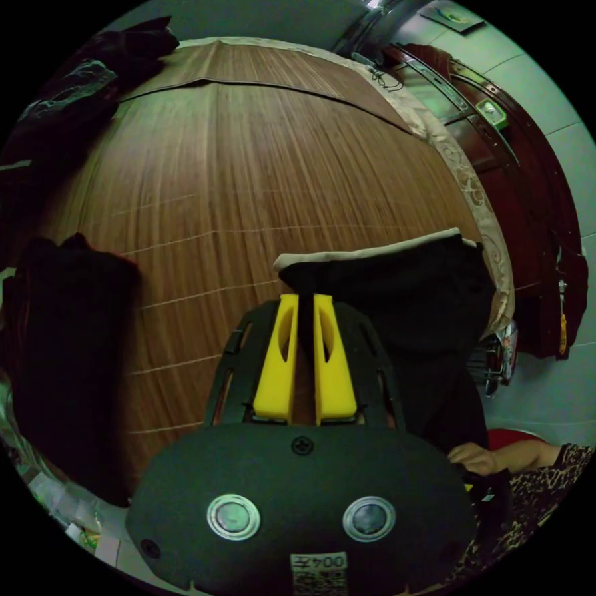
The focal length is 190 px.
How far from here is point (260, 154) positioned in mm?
246

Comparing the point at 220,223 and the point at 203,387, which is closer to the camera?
the point at 203,387

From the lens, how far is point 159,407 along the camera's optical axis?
0.505 feet

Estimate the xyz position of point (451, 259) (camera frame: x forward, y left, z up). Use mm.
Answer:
(327, -340, 87)

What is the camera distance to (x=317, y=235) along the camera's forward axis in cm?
25.6

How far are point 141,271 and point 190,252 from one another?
64 millimetres

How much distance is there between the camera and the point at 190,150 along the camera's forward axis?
0.207m

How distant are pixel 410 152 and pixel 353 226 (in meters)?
0.481

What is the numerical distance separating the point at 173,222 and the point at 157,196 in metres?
0.052

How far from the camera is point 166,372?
166 mm

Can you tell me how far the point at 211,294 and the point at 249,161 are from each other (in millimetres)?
208

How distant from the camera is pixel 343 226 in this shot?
276 millimetres

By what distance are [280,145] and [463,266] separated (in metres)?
0.480

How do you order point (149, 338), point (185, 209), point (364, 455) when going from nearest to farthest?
point (364, 455), point (149, 338), point (185, 209)

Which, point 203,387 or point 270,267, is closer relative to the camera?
point 203,387

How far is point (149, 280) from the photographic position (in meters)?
0.174

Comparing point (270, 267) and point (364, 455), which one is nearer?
point (364, 455)

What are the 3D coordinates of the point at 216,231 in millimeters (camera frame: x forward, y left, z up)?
(208, 99, 80)

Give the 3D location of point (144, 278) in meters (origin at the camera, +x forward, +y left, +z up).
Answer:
(0.172, 0.174, 0.022)

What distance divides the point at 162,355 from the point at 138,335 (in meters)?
0.036

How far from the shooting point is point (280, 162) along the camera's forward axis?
257 millimetres

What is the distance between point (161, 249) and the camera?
7.19 inches

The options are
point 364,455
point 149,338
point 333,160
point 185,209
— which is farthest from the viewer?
point 333,160
